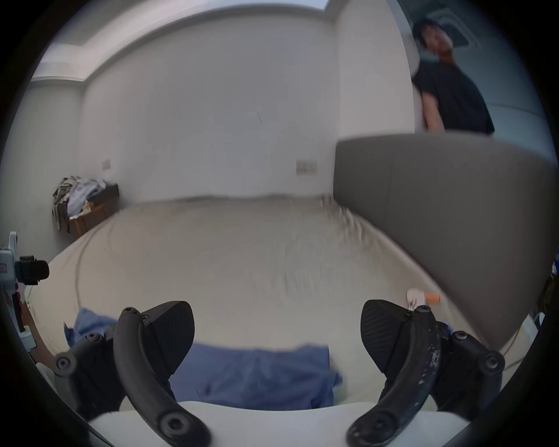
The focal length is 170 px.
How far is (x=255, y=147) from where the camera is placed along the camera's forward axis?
4.064 feet

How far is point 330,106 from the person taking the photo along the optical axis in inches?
44.14

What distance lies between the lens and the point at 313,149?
1269mm

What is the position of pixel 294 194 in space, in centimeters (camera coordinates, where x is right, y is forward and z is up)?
(13.2, 141.4, 25.6)

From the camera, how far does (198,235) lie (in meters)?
0.724

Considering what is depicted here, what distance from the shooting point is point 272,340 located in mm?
299

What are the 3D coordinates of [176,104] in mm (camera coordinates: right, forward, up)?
(-901, 1009, 1042)

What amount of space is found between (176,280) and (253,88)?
1.415 m

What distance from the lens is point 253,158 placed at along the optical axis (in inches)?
50.21

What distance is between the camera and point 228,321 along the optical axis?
336mm

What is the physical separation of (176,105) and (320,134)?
50.88 inches

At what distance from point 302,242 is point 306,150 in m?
0.907

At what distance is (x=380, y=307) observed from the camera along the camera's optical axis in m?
0.071

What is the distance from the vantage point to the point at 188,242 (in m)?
0.663

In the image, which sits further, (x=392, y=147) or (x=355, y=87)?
(x=355, y=87)

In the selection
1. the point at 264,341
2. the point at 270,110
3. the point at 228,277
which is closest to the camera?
the point at 264,341

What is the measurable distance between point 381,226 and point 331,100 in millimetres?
1126

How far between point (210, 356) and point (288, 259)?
0.402m

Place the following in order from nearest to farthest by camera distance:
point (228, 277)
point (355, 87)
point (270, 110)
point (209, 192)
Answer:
point (228, 277), point (355, 87), point (270, 110), point (209, 192)

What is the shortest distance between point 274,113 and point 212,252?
1.154m

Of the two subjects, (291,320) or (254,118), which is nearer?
(291,320)

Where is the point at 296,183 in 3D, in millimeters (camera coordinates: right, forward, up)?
(144, 1378, 348)

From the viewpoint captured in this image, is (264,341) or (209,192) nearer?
(264,341)
